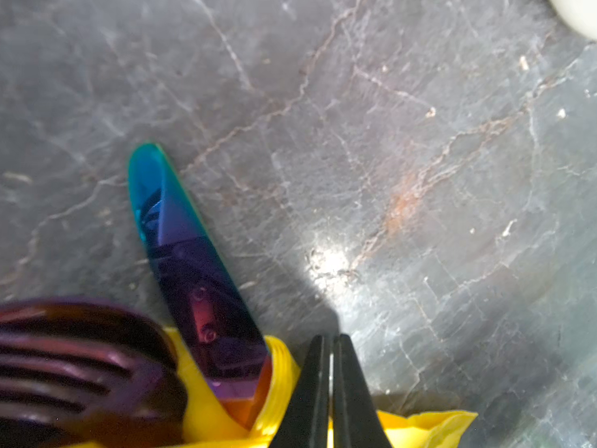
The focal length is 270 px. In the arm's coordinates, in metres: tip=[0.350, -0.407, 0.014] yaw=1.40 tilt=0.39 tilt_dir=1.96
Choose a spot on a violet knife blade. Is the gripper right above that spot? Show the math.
Violet knife blade: pixel (208, 310)
Spot straight below the gripper: (323, 346)
Offset right in the image ≈ -0.035 m
Offset up in the image ≈ 0.025 m
Image right, in the arm's axes = (cos(yaw), sin(yaw)) = (cos(1.40), sin(1.40)) = (0.170, 0.985)
Image up, in the arm's axes = (-sin(yaw), cos(yaw)) = (-0.985, 0.170)
Move = offset right · image right + offset up · image up = -0.035 · (0.170, 0.985) + 0.025 · (-0.985, 0.170) = (-0.031, -0.030) m
Goal = tip + move = (0.350, -0.407) + (-0.031, -0.030) = (0.319, -0.437) m
Distance to move = √((-0.031)² + (-0.030)²) = 0.043 m
Lined up (within 0.02 m)? 0.043 ≥ 0.02, so no
